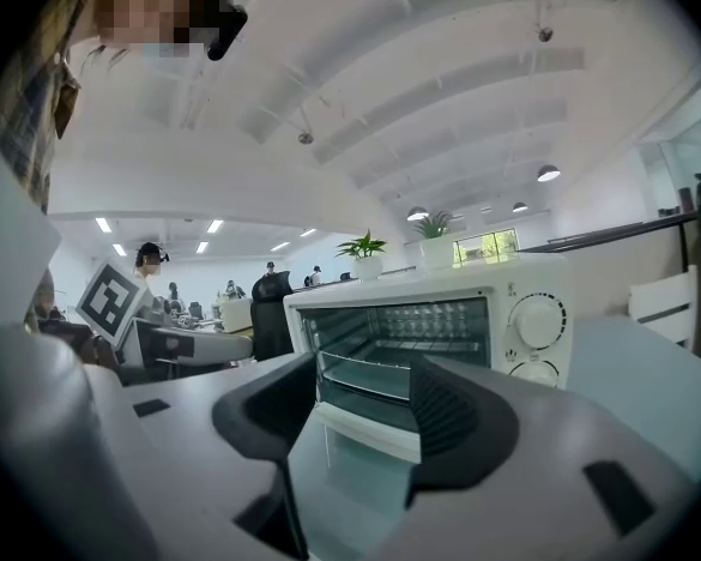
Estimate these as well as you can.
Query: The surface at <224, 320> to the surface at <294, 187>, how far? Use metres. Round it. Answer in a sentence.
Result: That's roughly 2.7 meters.
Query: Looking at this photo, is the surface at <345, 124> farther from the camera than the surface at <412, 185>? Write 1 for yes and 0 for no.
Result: 0
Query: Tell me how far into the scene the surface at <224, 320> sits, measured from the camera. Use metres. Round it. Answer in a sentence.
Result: Its depth is about 1.3 meters.
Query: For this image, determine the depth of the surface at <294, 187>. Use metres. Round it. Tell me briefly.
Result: Roughly 3.1 meters from the viewpoint.
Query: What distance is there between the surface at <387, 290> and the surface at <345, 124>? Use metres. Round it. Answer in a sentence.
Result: They're about 3.5 meters apart.
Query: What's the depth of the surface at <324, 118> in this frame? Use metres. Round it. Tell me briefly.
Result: About 2.1 meters.
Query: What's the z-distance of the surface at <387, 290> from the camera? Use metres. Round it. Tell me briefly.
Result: Around 0.2 meters.
